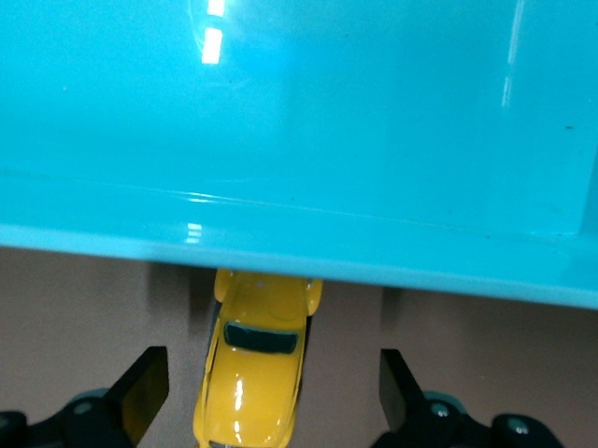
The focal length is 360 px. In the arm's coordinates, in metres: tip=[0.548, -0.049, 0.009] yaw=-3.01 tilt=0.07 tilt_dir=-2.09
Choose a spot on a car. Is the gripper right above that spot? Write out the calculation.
Car: pixel (253, 358)
Where the gripper would land: (277, 356)
Error right in the picture ~ -0.010 m
Error up in the picture ~ 0.006 m
Picture right, in the arm's axes = (cos(yaw), sin(yaw)) = (cos(-3.01), sin(-3.01)) = (-0.991, -0.131)
Picture up, in the arm's axes = (-sin(yaw), cos(yaw)) = (0.131, -0.991)
Move = error right * picture right + error up * picture up = -0.010 * (-0.991, -0.131) + 0.006 * (0.131, -0.991) = (0.011, -0.005) m
Goal = tip + move = (0.548, -0.049) + (0.011, -0.005) = (0.559, -0.054) m
Length of the move = sqrt(0.011**2 + (-0.005)**2) = 0.012 m
Lined up (within 0.02 m)? 0.012 < 0.02, so yes
